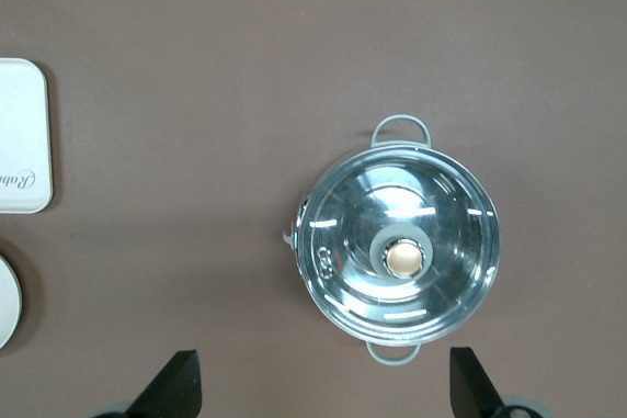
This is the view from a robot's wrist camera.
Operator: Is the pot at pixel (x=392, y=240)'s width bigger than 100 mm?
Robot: Yes
